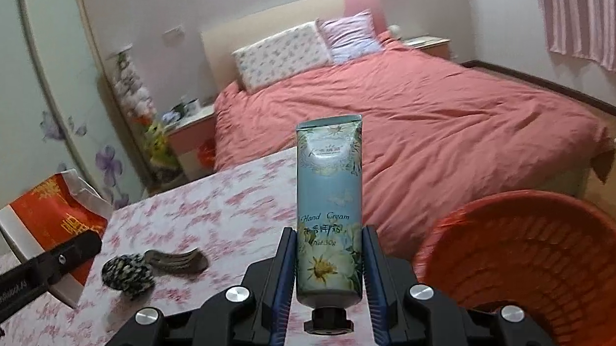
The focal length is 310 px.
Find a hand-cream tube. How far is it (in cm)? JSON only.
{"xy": [329, 144], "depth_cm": 13.0}
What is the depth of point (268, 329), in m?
0.065
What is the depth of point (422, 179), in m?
0.791
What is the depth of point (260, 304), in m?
0.072
